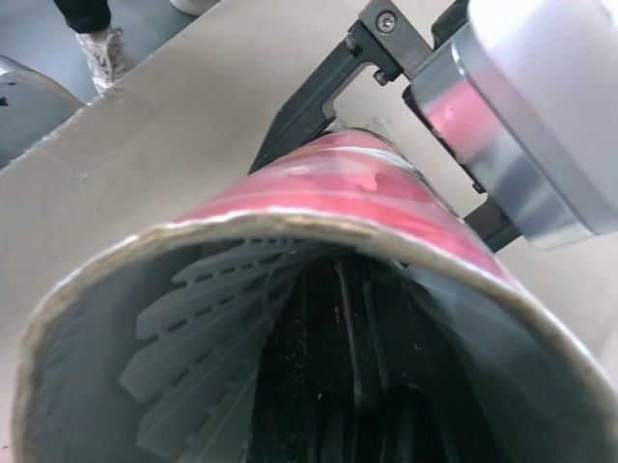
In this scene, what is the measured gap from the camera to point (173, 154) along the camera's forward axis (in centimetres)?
17.3

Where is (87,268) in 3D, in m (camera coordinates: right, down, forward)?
(-0.028, 0.004, 0.047)

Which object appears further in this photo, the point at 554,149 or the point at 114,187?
the point at 114,187

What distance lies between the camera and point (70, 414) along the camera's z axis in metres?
0.054

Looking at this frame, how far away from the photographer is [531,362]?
53 mm

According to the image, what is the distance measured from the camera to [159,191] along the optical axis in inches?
6.60

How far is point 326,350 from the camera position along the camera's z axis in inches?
2.26

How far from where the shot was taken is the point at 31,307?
145mm

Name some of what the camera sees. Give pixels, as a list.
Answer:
- tube (320, 192)

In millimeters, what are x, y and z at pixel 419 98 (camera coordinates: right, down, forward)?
(24, -29, 82)

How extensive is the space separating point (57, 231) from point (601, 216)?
6.98 inches

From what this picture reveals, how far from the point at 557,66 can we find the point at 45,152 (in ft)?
0.602

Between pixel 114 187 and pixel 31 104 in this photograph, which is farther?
pixel 31 104

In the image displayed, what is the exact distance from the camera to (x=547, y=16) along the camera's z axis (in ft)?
0.216

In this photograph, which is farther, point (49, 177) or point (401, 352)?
point (49, 177)

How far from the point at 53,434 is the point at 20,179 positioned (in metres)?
0.142

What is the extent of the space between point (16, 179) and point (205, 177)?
0.248 feet

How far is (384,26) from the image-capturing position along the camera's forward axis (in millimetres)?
97
